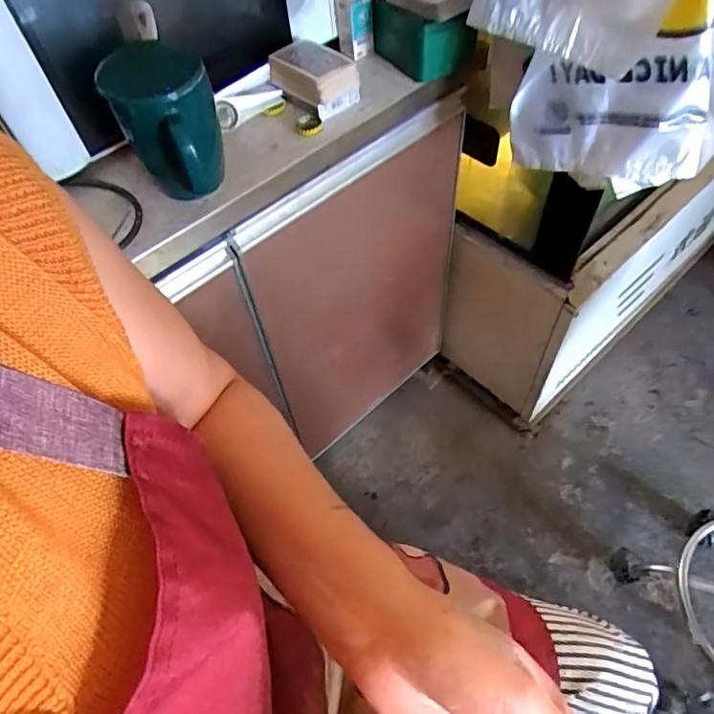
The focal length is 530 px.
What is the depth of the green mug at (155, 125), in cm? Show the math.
Edge pixels: (128, 41), (216, 189)
True span ≈ 15.6 cm
Span in pixels = sqrt((216 - 128)^2 + (189 - 41)^2) = 172 px
Depth = focal length * true span / span in pixels = 530 * 15.6 / 172 = 48.1 cm
